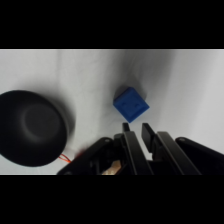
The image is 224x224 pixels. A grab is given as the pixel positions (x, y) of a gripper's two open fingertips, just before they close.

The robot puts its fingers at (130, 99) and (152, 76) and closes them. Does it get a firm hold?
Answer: No

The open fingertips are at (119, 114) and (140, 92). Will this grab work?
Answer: Yes

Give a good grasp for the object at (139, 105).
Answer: [[116, 114], [142, 92]]

